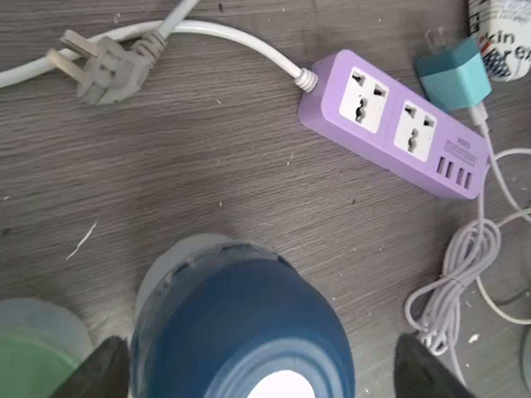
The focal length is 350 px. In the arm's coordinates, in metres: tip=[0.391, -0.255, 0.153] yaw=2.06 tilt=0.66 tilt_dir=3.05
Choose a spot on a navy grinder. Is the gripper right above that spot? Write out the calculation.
Navy grinder: at (242, 363)
Going straight down, the gripper lands at: (229, 330)
Offset right in the image ≈ 0.004 m
Offset up in the image ≈ -0.010 m
Image right, in the arm's axes = (cos(yaw), sin(yaw)) = (cos(2.06), sin(2.06)) = (-0.470, 0.883)
Image up, in the arm's axes = (-sin(yaw), cos(yaw)) = (-0.883, -0.470)
Move = offset right * image right + offset up * image up = 0.004 * (-0.470, 0.883) + (-0.010) * (-0.883, -0.470) = (0.007, 0.008) m
Goal = tip + move = (0.391, -0.255) + (0.007, 0.008) = (0.398, -0.247) m
Length of the move = sqrt(0.007^2 + 0.008^2) = 0.011 m
Lined up (within 0.02 m)? 0.011 < 0.02, so yes
